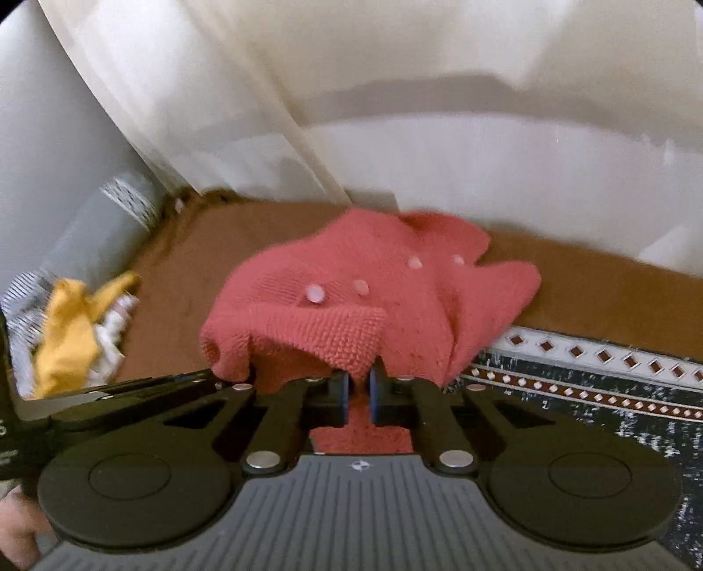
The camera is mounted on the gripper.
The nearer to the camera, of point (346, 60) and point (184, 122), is point (346, 60).
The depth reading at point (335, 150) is 32 cm.
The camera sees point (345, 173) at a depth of 34 cm.
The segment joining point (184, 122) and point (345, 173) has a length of 30 cm.
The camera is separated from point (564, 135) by 18 cm.
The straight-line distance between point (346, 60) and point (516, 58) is 14 cm.
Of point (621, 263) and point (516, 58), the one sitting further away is point (621, 263).
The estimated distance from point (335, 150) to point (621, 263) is 29 cm.
